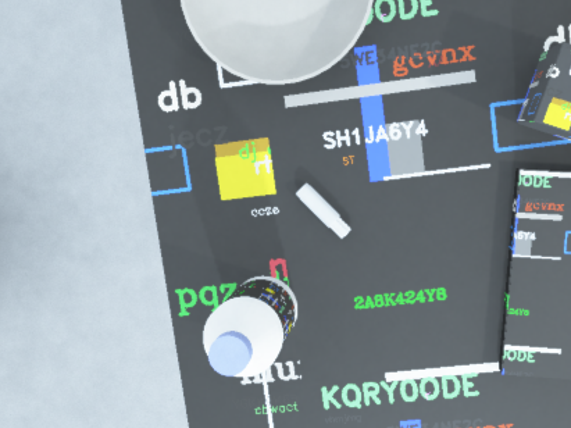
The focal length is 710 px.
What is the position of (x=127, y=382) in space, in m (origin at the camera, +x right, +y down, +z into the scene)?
(-0.338, 0.361, 1.546)

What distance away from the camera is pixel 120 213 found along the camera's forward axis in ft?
4.943

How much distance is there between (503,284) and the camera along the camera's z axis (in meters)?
0.621

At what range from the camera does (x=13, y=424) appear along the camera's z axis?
5.238 ft

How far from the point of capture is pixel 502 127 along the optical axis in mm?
607

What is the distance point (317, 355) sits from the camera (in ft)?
2.144

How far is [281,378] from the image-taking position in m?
0.661

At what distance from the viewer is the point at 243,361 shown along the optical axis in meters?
0.515

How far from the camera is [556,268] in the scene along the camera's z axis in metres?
0.596

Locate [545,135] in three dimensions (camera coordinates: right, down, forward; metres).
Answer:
(0.223, -0.067, 0.602)

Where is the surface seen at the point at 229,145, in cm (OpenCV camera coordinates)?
(-4.9, -6.1, 64.5)

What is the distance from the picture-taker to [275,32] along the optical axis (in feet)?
2.047
